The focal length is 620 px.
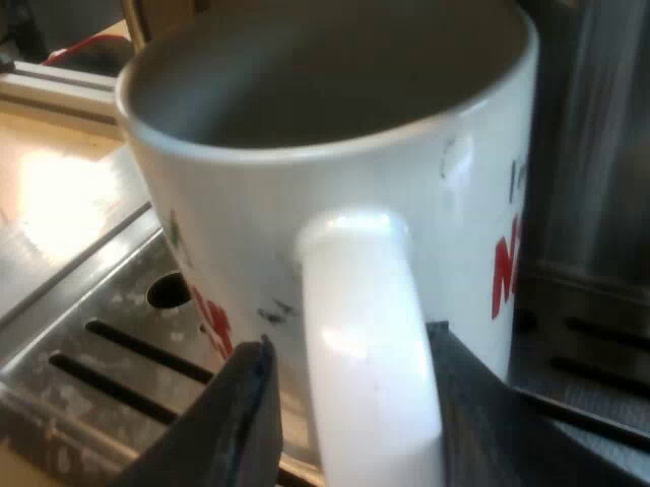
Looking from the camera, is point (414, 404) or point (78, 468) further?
point (78, 468)

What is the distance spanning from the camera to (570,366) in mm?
173

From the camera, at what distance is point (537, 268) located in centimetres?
19.9

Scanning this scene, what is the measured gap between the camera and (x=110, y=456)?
0.559ft

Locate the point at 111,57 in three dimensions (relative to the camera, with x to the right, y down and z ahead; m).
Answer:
(-0.194, -0.172, 0.544)

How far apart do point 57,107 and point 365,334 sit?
1.433 ft

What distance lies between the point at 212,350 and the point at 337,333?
9.7cm

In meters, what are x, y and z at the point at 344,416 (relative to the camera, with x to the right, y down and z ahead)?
(0.002, 0.026, 0.101)

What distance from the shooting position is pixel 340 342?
0.106 m

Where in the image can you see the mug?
[325,184]

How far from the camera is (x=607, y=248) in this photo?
0.602ft

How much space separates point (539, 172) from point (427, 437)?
0.336ft

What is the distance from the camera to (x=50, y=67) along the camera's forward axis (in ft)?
1.666

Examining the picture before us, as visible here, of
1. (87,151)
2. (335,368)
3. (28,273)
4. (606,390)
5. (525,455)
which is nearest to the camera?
(525,455)

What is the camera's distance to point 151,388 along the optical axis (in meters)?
0.187

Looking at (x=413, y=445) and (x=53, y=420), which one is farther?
(x=53, y=420)

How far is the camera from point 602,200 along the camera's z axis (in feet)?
0.574

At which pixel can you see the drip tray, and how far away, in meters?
(92, 355), 0.201 meters

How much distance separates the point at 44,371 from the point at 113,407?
3.2 centimetres
